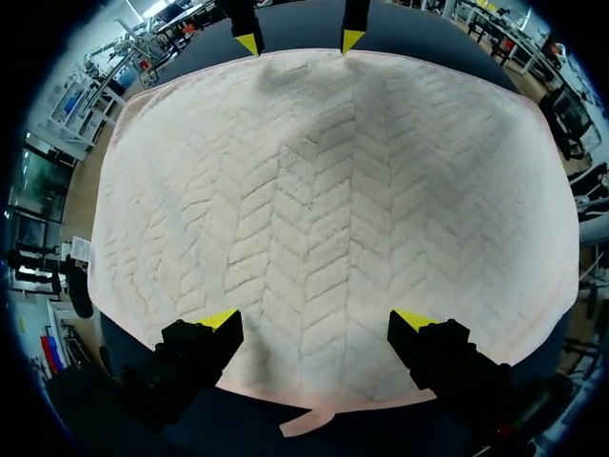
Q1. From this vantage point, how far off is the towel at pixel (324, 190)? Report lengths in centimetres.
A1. 13.1 centimetres

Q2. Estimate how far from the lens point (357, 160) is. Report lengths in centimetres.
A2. 13.3 centimetres

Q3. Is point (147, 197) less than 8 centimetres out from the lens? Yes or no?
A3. no

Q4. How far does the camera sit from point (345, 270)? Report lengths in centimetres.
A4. 12.3 centimetres

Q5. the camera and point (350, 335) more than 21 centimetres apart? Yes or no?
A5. no

